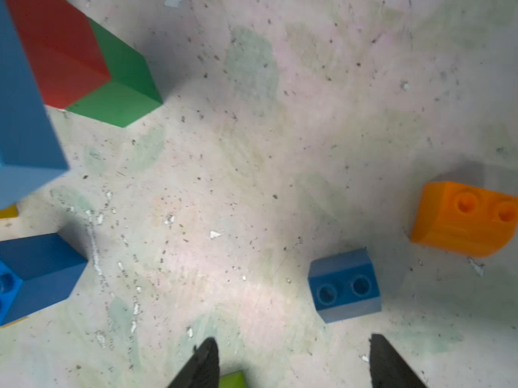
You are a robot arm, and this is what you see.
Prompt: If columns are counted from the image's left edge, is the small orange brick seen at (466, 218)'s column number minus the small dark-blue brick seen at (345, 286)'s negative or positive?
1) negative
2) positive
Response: 2

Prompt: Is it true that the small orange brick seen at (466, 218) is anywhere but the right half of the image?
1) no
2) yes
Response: 1

